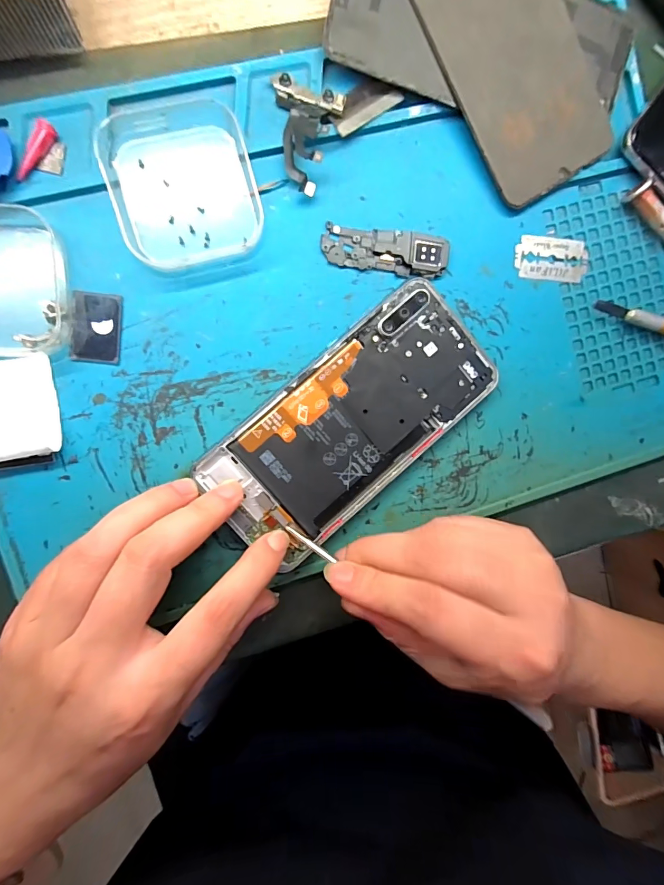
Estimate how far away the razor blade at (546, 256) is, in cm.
21.9
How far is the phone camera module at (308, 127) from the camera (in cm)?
19.6
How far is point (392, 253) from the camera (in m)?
0.205
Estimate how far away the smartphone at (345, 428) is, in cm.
20.8
